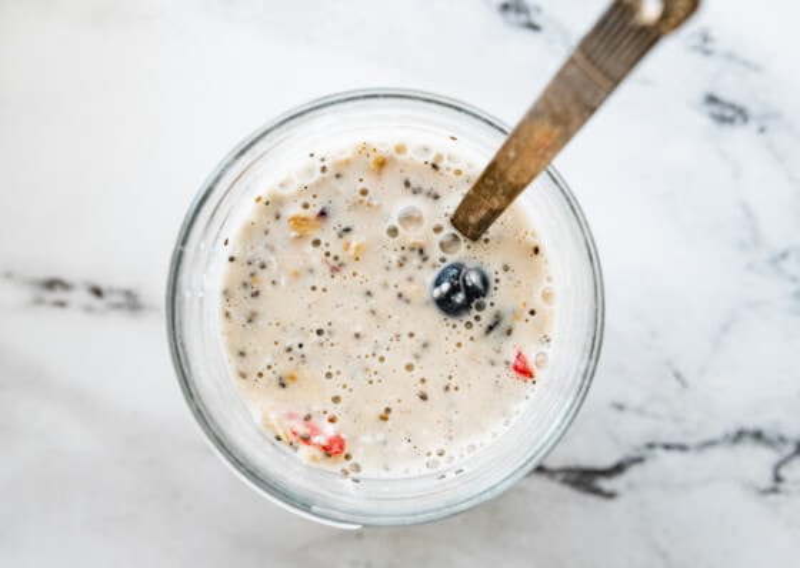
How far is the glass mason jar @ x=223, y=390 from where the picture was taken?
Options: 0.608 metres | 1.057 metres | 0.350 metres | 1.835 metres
0.350 metres
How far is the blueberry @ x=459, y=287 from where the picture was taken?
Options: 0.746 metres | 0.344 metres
0.344 metres
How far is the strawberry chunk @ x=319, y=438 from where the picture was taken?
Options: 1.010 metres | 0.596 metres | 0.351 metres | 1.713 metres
0.351 metres
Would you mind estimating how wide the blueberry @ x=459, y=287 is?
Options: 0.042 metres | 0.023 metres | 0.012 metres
0.012 metres
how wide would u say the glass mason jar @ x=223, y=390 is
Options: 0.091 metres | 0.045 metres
0.091 metres
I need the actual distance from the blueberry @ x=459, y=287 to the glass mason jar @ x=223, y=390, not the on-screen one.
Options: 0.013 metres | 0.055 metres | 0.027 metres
0.055 metres
